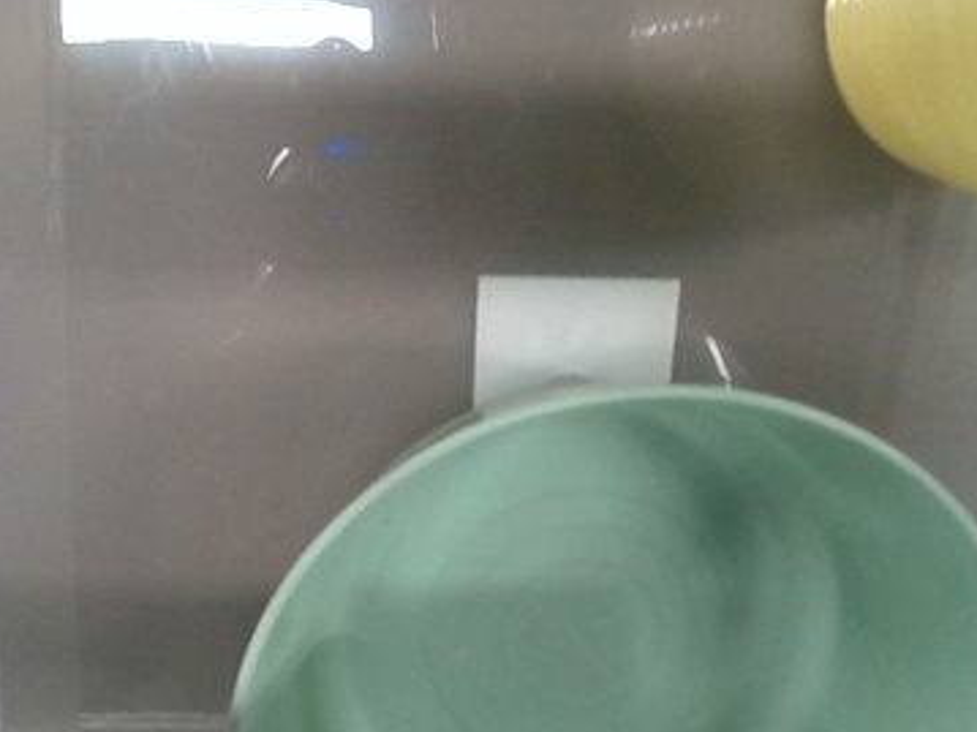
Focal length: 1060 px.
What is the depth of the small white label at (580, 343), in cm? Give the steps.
Real size ~ 3.5 cm
Edges: (477, 341), (673, 345)
Size in pixels = sqrt((673 - 477)**2 + (345 - 341)**2) = 196 px
Depth = focal length * real size / size in pixels = 1060 * 3.5 / 196 = 18.9 cm
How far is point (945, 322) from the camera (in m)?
0.187
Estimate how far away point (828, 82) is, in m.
0.174
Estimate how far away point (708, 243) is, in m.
0.181
